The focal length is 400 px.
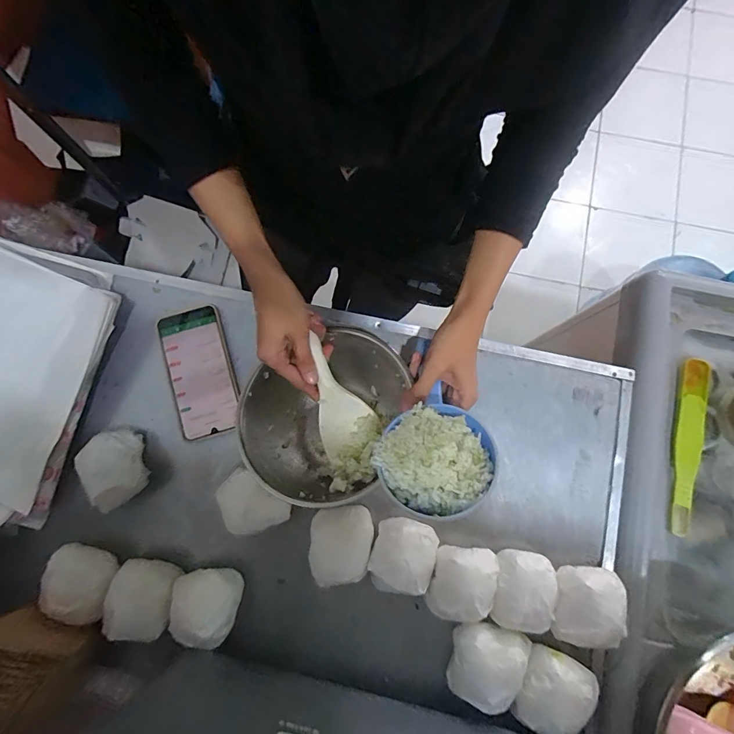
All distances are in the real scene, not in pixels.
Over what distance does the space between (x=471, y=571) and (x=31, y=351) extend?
0.584 m

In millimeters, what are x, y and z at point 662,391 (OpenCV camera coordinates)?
(374, 31, 507)

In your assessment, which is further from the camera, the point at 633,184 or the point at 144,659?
the point at 633,184

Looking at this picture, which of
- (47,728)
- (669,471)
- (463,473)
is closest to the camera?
(463,473)

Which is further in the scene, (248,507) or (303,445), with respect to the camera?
(303,445)

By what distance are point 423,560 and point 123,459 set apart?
36.0cm

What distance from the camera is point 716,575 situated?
2.324 ft

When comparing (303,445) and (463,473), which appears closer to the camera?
(463,473)

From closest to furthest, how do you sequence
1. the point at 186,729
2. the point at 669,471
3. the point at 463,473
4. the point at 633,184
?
the point at 463,473 → the point at 186,729 → the point at 669,471 → the point at 633,184

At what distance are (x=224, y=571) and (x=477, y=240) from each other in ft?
1.508

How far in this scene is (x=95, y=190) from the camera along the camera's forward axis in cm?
122.3

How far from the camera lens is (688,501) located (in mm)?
482

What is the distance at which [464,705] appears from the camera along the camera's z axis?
1.429 feet

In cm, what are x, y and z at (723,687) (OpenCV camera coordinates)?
(39.7, 35.7, 44.7)

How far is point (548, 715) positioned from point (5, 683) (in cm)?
51.2

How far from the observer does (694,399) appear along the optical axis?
49.9 centimetres

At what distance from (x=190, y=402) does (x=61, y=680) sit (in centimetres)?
28.9

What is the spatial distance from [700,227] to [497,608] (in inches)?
66.04

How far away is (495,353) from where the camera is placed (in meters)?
0.516

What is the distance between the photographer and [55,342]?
495mm

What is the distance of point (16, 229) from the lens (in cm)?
101.4

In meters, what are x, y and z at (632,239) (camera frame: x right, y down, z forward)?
(0.986, -0.474, 1.492)

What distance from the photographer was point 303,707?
17.09 inches
